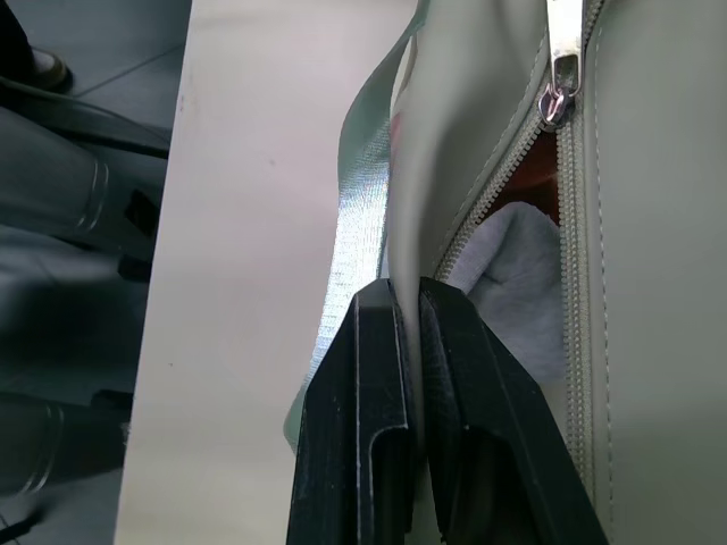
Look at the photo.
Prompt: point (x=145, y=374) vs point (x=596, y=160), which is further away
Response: Point (x=145, y=374).

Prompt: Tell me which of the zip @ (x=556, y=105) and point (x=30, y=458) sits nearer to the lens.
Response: The zip @ (x=556, y=105).

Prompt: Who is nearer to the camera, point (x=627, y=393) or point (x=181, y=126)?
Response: Point (x=627, y=393).

